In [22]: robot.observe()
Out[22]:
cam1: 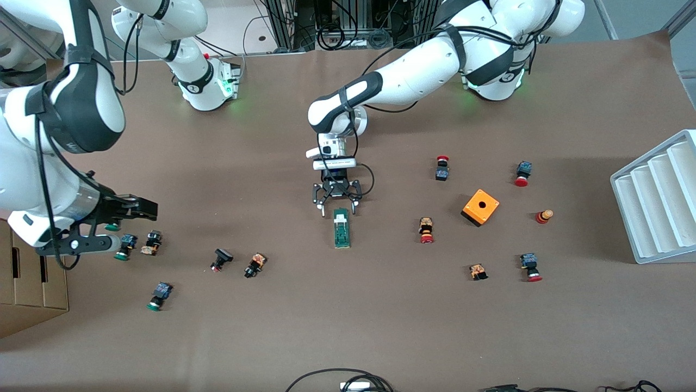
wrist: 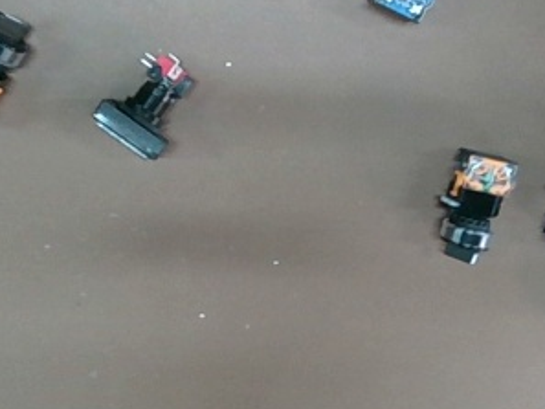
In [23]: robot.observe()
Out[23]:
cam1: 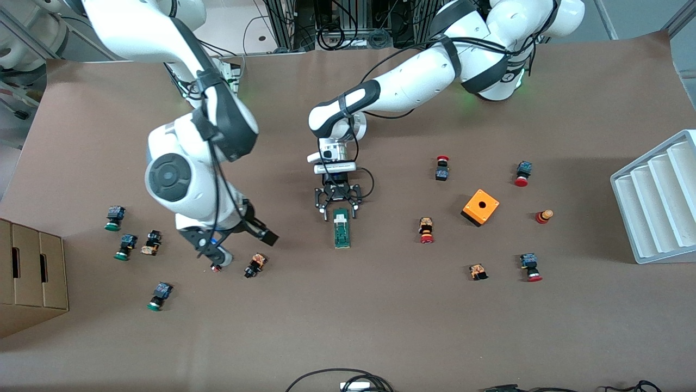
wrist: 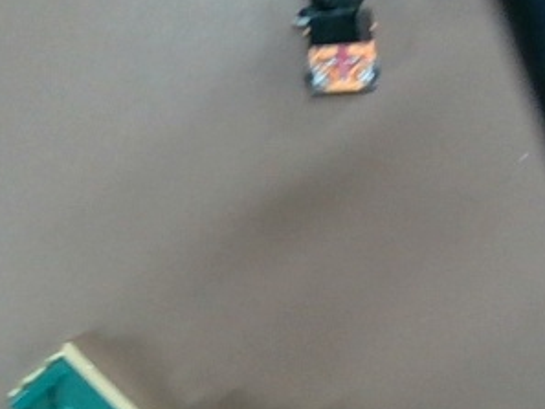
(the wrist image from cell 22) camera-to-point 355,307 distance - 524 millimetres
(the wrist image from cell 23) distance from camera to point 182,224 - 405 millimetres
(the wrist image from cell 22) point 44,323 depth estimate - 514 millimetres
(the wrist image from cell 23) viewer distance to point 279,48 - 378 millimetres
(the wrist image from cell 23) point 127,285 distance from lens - 416 millimetres
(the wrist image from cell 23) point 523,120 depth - 386 millimetres
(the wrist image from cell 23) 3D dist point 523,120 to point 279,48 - 139 millimetres
